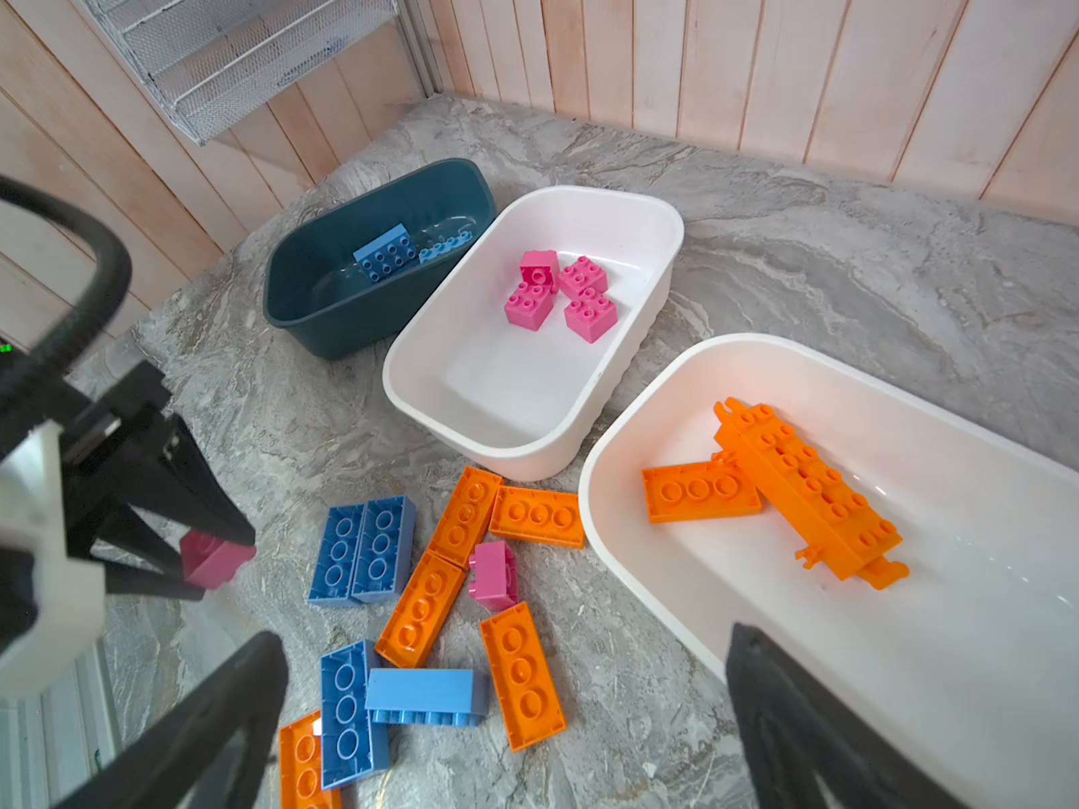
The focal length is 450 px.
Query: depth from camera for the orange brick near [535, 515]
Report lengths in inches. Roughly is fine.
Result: The orange brick near [535, 515] has a depth from the camera of 12 in.
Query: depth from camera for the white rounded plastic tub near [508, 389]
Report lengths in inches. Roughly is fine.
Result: The white rounded plastic tub near [508, 389] has a depth from the camera of 15 in.
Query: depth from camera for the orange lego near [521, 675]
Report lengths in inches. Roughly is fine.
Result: The orange lego near [521, 675] has a depth from the camera of 10 in.
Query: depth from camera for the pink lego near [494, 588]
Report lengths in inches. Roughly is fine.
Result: The pink lego near [494, 588] has a depth from the camera of 11 in.
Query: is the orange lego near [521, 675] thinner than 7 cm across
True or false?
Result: true
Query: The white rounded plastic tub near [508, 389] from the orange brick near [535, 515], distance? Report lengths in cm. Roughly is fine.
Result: Going straight from the white rounded plastic tub near [508, 389] to the orange brick near [535, 515] covers 11 cm.
